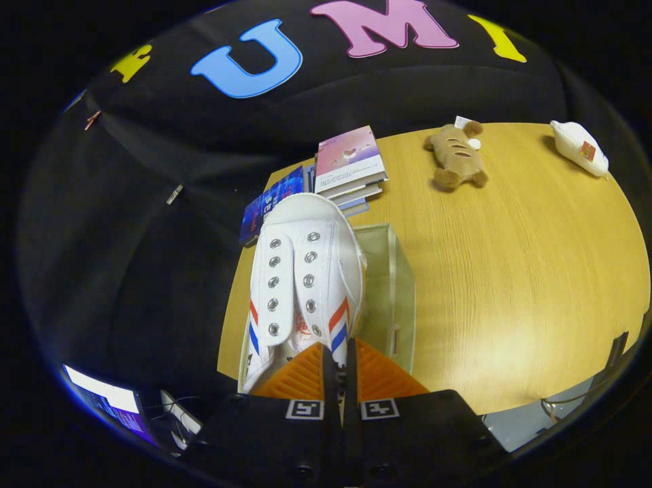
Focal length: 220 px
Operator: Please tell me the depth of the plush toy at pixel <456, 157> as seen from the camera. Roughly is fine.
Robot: 37 cm
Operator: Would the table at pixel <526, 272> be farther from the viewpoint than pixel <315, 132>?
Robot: no
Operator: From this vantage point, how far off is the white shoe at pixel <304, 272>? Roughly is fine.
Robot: 14 cm
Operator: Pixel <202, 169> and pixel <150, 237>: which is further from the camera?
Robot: pixel <202, 169>
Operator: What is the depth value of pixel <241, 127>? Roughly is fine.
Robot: 68 cm
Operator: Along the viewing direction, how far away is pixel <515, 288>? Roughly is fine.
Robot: 25 cm
